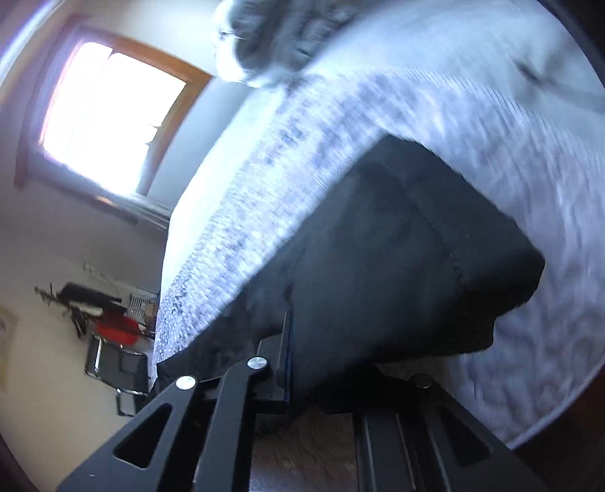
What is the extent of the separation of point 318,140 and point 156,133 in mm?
2293

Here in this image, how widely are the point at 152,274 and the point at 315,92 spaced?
319.0 cm

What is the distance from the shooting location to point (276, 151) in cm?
49.9

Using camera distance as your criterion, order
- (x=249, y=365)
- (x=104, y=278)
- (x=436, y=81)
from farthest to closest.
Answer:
(x=104, y=278) → (x=436, y=81) → (x=249, y=365)

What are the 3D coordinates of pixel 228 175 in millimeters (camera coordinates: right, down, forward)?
(-281, -314, 825)

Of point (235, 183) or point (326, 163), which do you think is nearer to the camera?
point (326, 163)

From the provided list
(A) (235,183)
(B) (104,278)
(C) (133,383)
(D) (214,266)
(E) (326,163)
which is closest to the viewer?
(E) (326,163)

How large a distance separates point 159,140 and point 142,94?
57.4cm

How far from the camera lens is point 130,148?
1767mm

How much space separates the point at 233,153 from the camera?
0.92m

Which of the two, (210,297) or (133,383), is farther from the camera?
(133,383)

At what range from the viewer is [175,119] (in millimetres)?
1725

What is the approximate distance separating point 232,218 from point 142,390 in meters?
2.15

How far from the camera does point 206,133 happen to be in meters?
1.86

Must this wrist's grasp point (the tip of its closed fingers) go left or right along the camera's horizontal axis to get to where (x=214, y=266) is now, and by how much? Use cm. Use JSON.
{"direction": "left", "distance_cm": 22.2}

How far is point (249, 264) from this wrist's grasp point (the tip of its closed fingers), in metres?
0.29

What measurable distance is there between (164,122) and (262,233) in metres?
2.25

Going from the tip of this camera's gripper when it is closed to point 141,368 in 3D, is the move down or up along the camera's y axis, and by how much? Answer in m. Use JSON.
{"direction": "down", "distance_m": 1.083}

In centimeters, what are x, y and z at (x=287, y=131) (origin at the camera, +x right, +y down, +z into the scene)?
(-3.5, -30.0, 49.8)

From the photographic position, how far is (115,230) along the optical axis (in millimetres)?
2135

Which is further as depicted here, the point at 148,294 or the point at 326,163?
the point at 148,294

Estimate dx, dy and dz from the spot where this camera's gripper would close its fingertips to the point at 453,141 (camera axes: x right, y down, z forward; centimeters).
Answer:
(13.6, -14.2, 2.9)

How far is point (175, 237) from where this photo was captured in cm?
133.4

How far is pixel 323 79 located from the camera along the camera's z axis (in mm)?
443

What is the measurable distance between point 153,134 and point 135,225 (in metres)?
1.10

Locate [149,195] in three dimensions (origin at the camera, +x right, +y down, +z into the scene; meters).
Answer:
(-1.655, -0.675, 2.070)

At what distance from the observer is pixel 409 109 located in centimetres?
21.0
